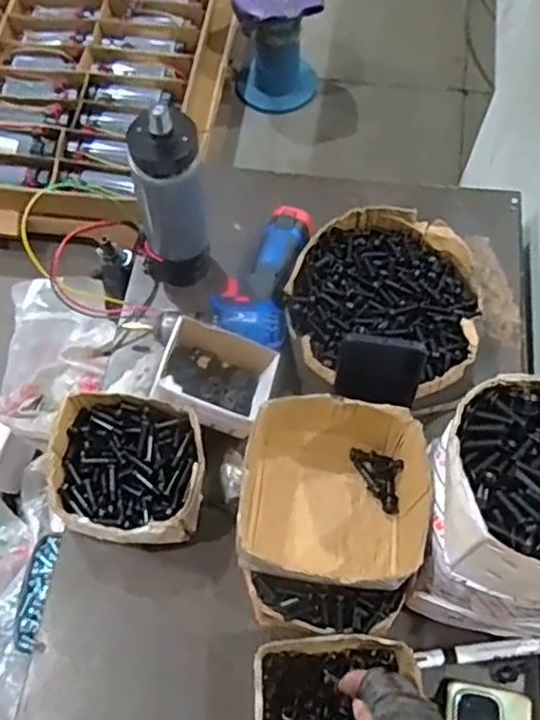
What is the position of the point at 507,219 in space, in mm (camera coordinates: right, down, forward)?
(303, -179, 856)

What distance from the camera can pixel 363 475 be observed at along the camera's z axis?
60.6cm

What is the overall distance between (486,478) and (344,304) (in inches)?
12.81

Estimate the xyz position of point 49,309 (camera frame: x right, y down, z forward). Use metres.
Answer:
(-0.465, -0.105, 1.364)

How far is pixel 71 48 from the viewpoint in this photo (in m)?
1.665

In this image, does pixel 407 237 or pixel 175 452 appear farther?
pixel 407 237

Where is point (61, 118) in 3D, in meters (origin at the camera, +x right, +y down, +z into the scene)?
(-0.499, -0.576, 1.568)

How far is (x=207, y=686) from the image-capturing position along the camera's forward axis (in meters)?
0.604

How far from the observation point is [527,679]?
23.51 inches

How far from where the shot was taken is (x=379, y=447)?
60.5 centimetres

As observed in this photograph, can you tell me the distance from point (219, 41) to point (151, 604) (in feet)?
5.273

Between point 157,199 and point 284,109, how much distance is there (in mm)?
1213

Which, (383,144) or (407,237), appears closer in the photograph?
(407,237)

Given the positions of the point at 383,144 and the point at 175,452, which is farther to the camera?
the point at 383,144

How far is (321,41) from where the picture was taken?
2.076m

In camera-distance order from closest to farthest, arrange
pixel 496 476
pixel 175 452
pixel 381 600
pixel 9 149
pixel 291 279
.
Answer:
1. pixel 496 476
2. pixel 381 600
3. pixel 175 452
4. pixel 291 279
5. pixel 9 149

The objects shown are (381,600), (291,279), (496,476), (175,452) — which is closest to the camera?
(496,476)

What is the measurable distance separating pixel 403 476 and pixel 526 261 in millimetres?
459

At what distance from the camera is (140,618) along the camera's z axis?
2.062ft

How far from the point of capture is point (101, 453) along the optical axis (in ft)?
2.174

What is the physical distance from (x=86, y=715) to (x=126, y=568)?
14.0 centimetres

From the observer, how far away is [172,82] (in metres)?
1.637

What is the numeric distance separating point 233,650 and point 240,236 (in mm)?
507
